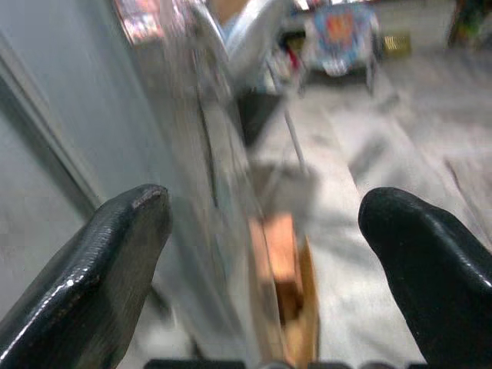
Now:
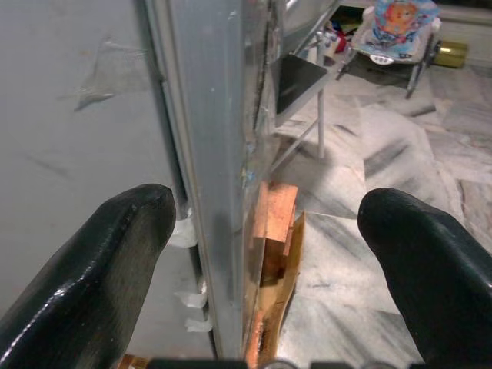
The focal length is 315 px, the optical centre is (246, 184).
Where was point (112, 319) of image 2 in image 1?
on the gripper
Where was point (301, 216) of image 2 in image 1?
[304, 241]
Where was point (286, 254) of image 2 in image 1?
[299, 285]
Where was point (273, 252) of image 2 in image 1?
[286, 288]
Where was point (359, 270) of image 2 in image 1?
[377, 279]
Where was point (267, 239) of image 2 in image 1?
[275, 278]
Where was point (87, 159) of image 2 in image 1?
hidden
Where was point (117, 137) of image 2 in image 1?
hidden
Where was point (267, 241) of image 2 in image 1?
[275, 280]
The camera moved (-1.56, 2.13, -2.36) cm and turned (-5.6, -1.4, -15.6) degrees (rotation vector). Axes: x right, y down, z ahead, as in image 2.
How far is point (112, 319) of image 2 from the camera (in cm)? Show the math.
Match in image 1: it moves with the camera, so can't triangulate
Estimated depth ≈ 6.5 cm
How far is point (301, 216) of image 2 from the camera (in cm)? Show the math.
Match in image 1: (304, 241)
Lens distortion: small
Without the rotation = (304, 241) rotated by (5.6, 1.4, 15.6) degrees = (298, 225)
Disparity in y = 225 − 216 = 9 px, too small to triangulate
Estimated depth ≈ 103.6 cm
